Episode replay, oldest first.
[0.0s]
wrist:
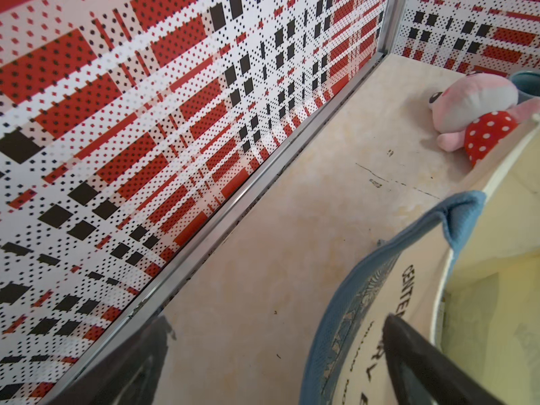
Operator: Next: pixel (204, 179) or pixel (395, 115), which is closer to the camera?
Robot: pixel (204, 179)
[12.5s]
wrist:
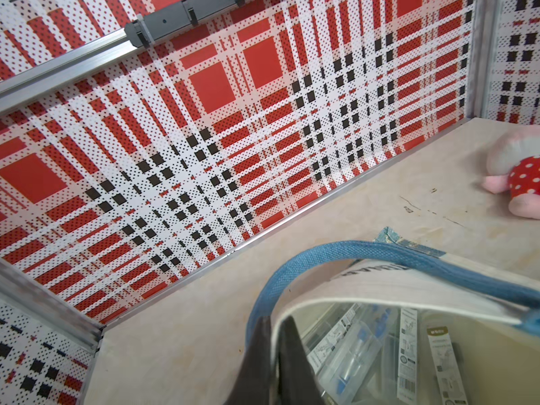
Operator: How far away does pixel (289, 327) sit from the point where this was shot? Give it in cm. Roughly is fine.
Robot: 8 cm
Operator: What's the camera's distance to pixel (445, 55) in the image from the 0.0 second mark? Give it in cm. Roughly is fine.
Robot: 57 cm
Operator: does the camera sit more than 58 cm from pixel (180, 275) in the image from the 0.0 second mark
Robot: nope
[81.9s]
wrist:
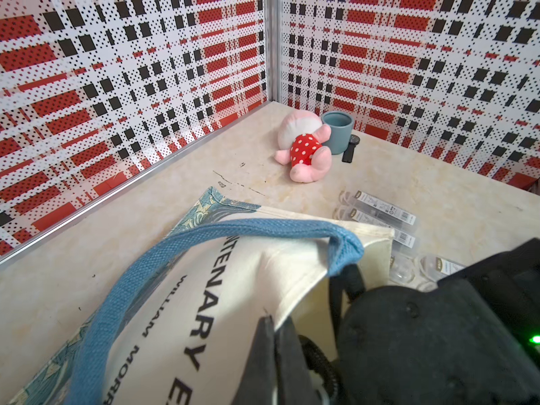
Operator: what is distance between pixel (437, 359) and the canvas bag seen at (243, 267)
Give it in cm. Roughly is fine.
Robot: 10 cm
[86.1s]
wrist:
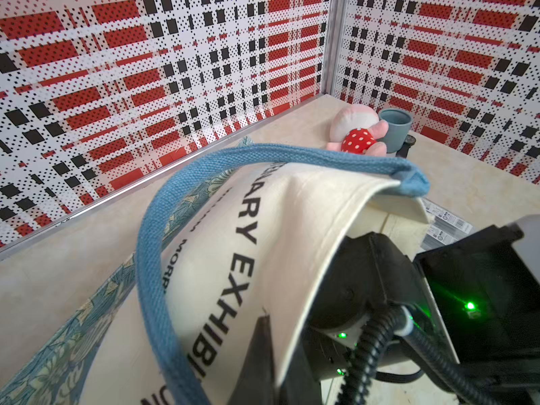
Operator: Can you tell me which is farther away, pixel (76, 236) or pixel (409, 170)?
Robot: pixel (76, 236)
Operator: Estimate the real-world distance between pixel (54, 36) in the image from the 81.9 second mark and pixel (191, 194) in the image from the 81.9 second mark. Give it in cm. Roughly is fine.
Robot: 31 cm
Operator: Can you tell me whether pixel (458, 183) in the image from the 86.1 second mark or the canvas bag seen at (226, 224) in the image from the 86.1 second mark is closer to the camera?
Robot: the canvas bag seen at (226, 224) in the image from the 86.1 second mark
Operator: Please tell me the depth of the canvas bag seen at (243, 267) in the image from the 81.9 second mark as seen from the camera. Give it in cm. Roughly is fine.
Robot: 13 cm
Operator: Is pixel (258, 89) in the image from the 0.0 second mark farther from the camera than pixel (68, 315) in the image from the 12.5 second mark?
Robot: nope
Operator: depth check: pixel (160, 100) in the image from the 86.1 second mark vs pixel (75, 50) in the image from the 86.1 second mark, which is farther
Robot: pixel (160, 100) in the image from the 86.1 second mark
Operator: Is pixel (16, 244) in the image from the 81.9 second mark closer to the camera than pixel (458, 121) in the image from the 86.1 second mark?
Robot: yep
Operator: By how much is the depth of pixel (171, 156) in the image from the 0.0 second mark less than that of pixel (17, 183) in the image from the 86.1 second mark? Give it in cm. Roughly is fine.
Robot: 11 cm
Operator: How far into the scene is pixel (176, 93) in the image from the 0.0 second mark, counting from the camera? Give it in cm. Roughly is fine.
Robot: 27 cm
